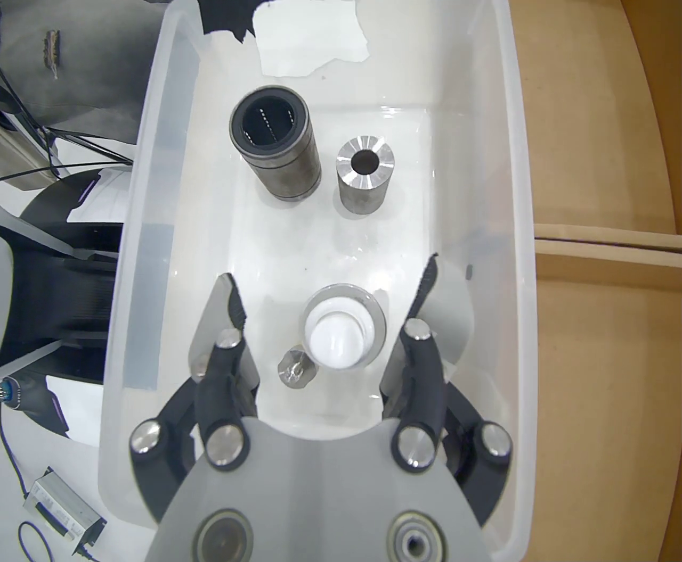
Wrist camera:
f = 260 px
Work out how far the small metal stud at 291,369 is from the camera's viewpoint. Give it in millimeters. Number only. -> 155
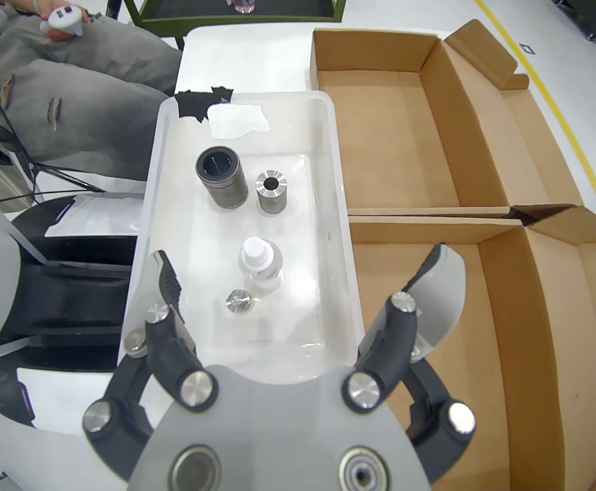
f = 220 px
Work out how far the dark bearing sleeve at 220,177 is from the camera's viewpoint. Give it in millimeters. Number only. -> 249
